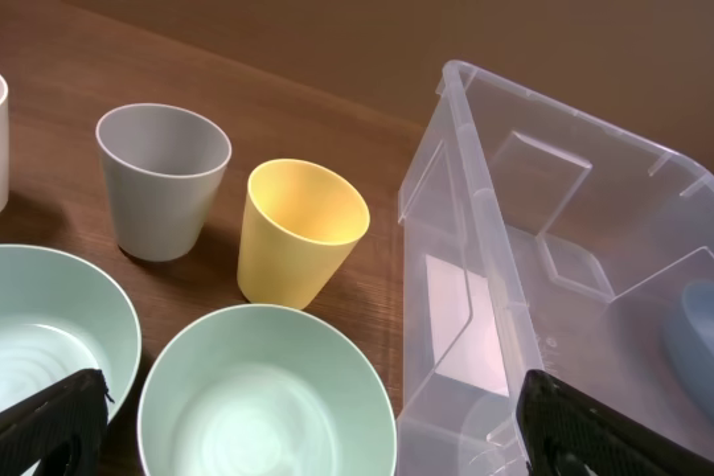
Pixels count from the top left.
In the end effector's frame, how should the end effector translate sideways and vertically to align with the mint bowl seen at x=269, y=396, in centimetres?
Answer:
left 2.6; down 11.8
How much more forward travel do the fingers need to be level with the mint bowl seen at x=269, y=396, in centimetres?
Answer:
11.1
